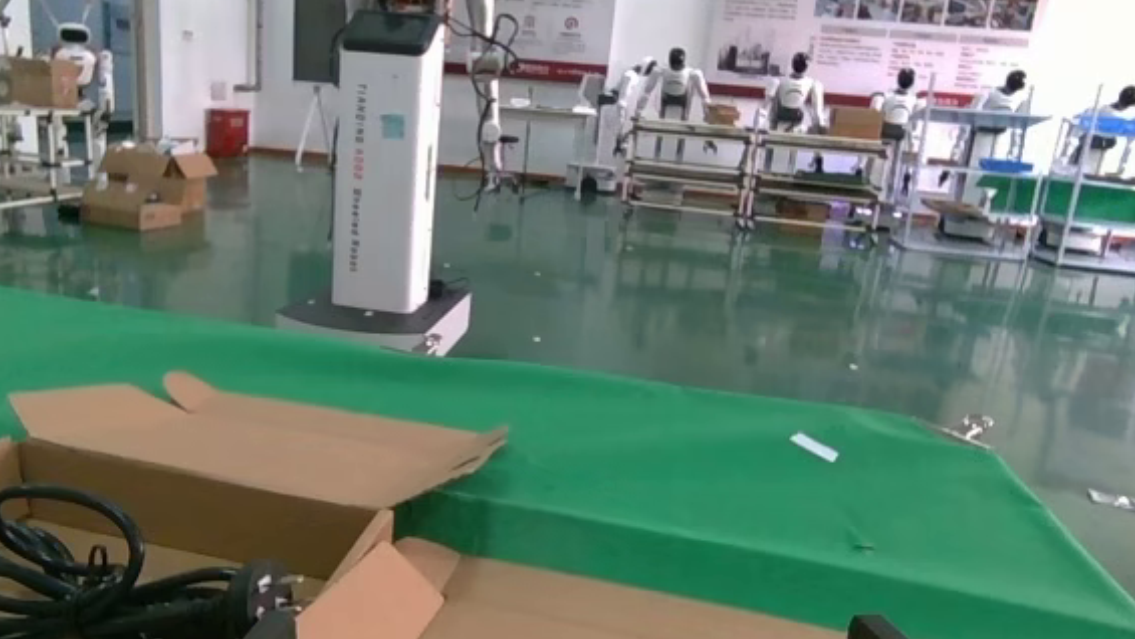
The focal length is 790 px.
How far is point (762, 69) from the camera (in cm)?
625.9
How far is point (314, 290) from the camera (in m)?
3.770
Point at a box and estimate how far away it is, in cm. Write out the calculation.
Location: (854, 121)
Edge pixels: (833, 120), (881, 126)
Size in pixels = √((881 - 833)² + (126 - 120)²) = 48 px
Actual size ≈ 32.8 cm
Distance from the camera = focal length · actual size / size in pixels = 790 · 32.8 / 48 = 539.8 cm
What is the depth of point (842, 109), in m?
5.813
